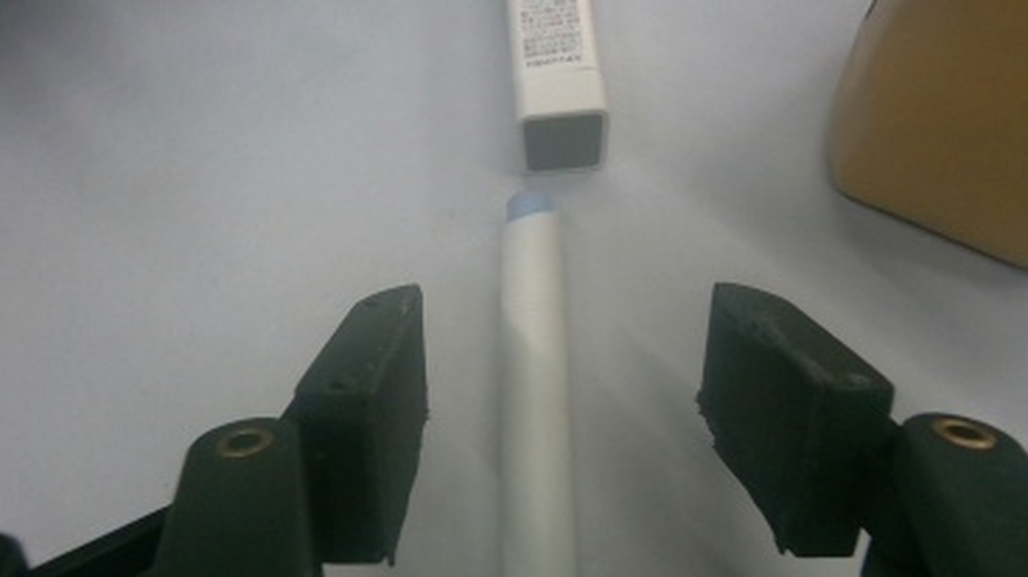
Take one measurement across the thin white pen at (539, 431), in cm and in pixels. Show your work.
True size ≈ 1.2 cm
Endpoints: (501, 434), (568, 430)
Size in pixels = √((568 − 501)² + (434 − 430)²) = 67 px
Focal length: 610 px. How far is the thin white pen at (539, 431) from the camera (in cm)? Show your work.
Depth = focal length × true size / size in pixels = 610 × 1.2 / 67 = 10.9 cm
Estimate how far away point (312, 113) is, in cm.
15.7
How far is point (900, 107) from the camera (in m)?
0.108
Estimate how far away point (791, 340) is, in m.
0.078
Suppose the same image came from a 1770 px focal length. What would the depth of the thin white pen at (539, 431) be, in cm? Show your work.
Depth = focal length × true size / size in pixels = 1770 × 1.2 / 67 = 31.7 cm
